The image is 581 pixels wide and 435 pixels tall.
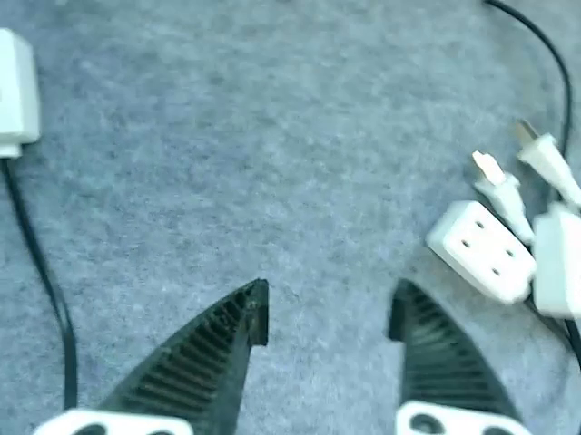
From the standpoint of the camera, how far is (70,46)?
20.6 cm

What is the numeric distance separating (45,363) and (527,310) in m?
0.249

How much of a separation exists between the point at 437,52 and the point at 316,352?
174mm

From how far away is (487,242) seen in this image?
201 mm

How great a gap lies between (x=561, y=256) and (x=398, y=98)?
11.5cm

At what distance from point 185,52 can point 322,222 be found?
0.370 ft

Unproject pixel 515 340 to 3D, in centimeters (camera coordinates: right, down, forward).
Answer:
(11.6, 6.6, 22.2)

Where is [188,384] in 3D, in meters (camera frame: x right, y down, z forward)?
(-0.023, 0.035, 0.085)

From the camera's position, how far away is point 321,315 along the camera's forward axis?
0.213 meters

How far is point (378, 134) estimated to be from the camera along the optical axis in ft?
0.723

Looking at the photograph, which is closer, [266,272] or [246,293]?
[246,293]

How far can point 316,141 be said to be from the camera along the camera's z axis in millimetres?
216

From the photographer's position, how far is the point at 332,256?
0.215 m

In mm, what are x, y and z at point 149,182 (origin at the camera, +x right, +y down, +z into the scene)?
(-76, -18, 206)

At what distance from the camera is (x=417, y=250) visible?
22.0 centimetres

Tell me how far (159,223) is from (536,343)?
210 millimetres

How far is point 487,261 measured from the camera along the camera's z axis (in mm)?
201

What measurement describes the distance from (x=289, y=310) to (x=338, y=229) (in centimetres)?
4.9

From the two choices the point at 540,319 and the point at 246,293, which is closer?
the point at 246,293

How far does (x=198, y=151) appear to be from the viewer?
8.25 inches

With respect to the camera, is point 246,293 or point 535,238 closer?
point 246,293
